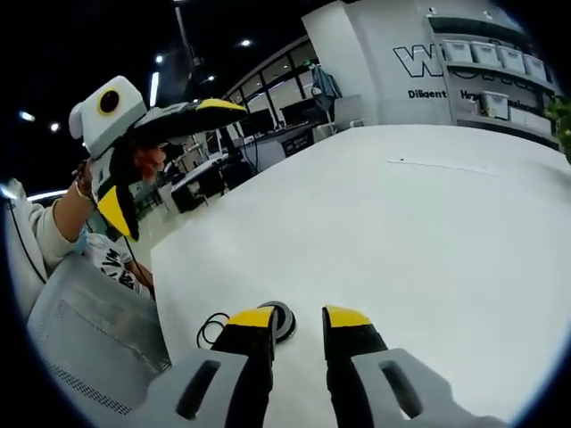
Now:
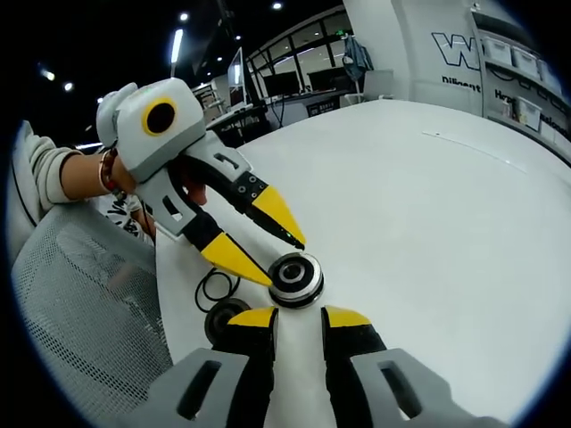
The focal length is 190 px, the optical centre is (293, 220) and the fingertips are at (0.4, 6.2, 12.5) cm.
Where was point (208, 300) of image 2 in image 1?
[208, 344]
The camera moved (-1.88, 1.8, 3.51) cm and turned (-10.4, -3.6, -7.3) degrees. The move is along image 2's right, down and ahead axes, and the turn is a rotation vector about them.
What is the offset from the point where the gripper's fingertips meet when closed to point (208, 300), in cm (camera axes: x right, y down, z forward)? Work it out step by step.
Same point in image 1: (208, 344)
Lens distortion: too large to triangulate
Depth by eye ≈ 15.1 cm
Right of the camera ≈ -7.9 cm
Down from the camera ≈ 7.5 cm
From the fingertips = (right, down, depth) - fingertips = (-7.9, 7.5, 15.1) - (0.4, 6.2, 12.5) = (-8.3, 1.3, 2.6) cm
Is that point where the fingertips would close? no
